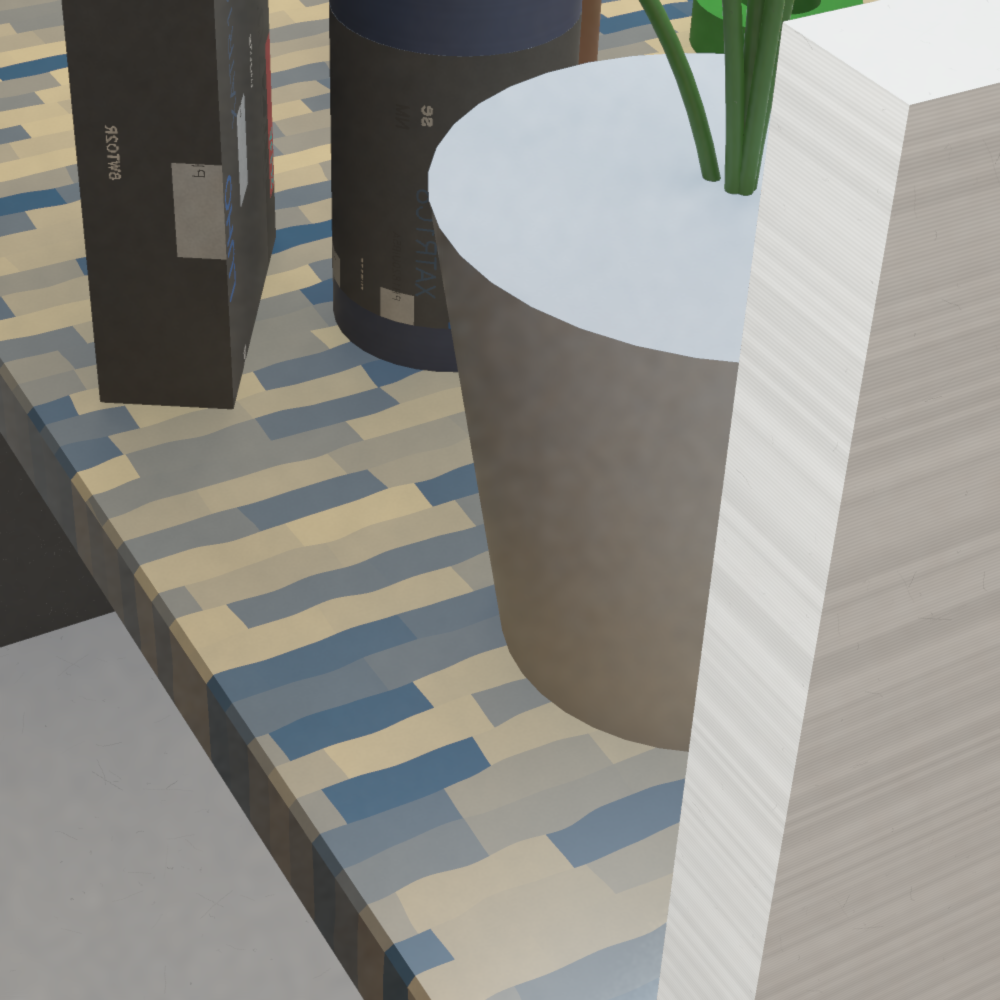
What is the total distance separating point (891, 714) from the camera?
0.249 m

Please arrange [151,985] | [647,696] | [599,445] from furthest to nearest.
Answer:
[151,985] → [647,696] → [599,445]

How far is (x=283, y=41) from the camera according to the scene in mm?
777

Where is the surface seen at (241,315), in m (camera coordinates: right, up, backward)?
(-0.074, 0.052, -0.590)

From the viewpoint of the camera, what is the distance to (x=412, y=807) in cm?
46.6

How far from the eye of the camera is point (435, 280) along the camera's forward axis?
1.923 ft

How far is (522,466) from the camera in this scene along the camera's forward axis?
444mm

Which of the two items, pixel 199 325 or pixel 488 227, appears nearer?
pixel 488 227

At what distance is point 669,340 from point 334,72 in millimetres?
210

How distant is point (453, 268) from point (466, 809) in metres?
0.123

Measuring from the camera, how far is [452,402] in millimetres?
593

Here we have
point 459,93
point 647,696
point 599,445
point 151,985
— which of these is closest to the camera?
point 599,445

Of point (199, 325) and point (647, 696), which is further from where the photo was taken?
point (199, 325)

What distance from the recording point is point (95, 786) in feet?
4.704

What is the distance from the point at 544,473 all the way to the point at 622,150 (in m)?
0.077

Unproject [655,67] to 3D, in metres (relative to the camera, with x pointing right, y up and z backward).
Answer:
(0.037, 0.103, -0.493)

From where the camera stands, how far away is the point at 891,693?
24.7cm

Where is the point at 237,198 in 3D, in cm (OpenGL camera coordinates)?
(-7.2, 8.3, -57.0)

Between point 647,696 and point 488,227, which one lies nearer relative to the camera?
point 488,227

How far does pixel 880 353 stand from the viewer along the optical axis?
0.211m

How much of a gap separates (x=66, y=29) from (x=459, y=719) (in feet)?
0.647

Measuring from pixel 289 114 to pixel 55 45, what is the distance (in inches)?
4.04

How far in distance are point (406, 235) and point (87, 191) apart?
0.090 metres
